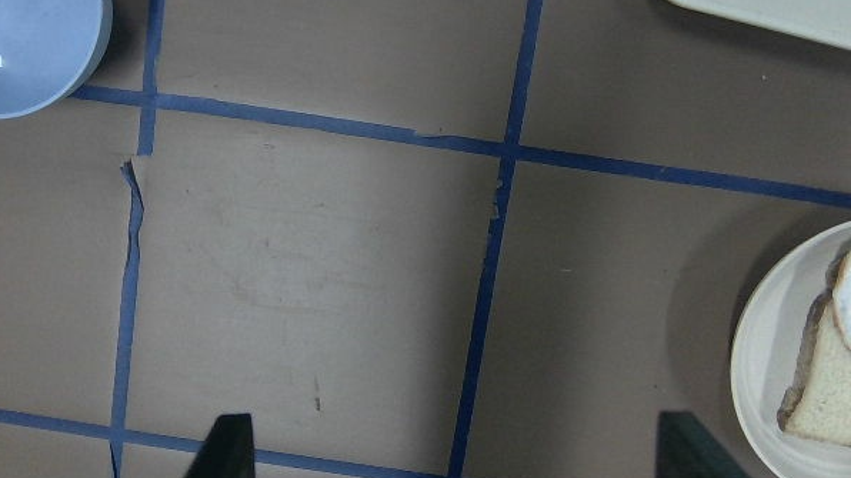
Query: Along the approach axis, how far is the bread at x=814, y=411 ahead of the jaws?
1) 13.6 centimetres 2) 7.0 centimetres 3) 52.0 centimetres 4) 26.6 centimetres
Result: 4)
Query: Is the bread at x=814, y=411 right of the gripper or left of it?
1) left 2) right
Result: 2)
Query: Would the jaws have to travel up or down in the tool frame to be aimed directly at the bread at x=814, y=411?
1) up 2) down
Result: 2)
